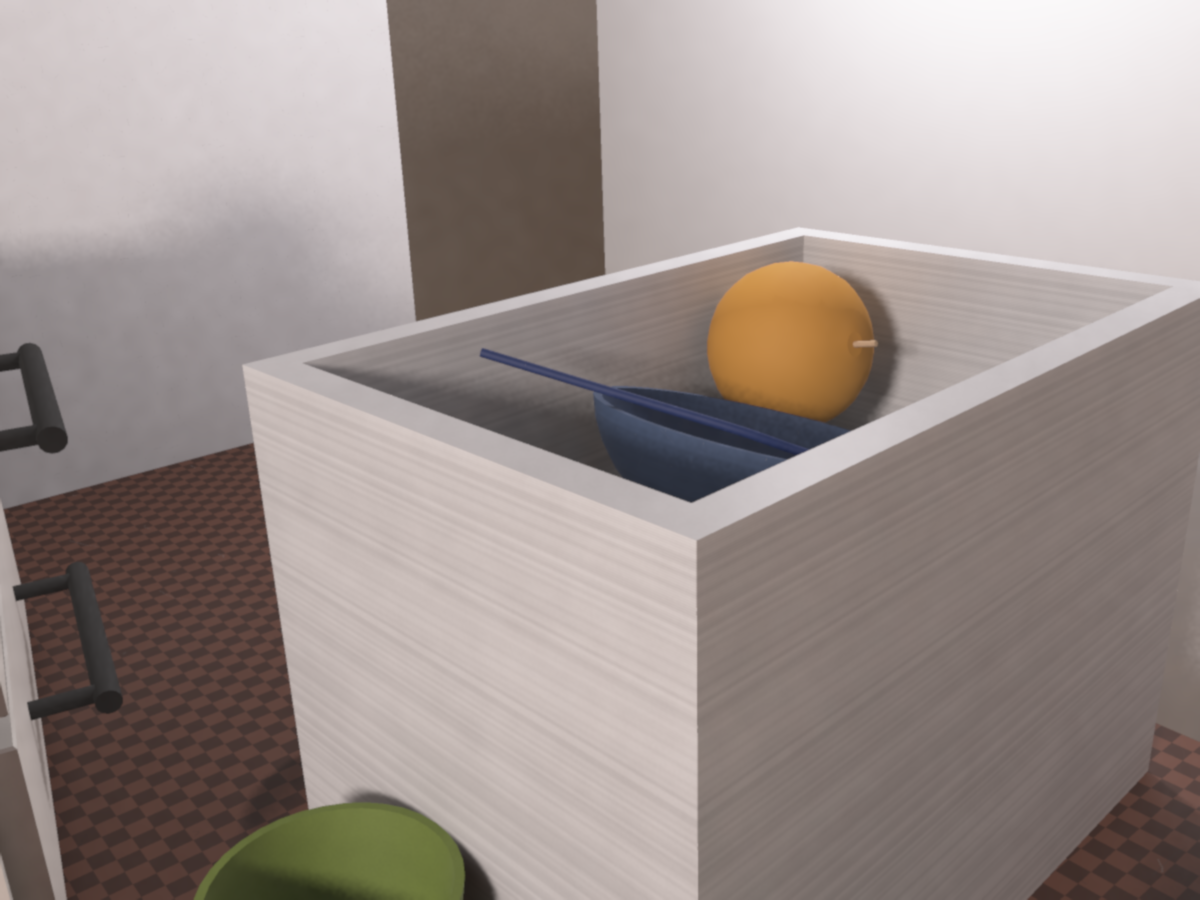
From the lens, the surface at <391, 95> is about 955 millimetres away.
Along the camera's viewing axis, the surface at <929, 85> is 839 millimetres out.
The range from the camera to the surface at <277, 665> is 629 millimetres.
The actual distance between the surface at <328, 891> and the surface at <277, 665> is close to 258 millimetres.
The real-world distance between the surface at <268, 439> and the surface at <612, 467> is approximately 164 millimetres.
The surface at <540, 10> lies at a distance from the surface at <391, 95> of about 1981 millimetres.
